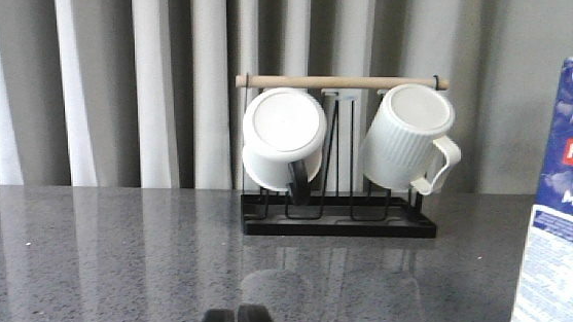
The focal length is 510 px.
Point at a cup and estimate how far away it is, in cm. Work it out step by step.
Pixel: (414, 118)
Edges: (393, 189), (438, 93)
Apparent size = √((438 - 393)² + (189 - 93)²) = 106 px
True size ≈ 11.1 cm
Distance = focal length × true size / apparent size = 510 × 11.1 / 106 = 53.4 cm
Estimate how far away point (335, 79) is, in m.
0.584
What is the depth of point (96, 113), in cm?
74.0
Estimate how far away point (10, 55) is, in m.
0.719
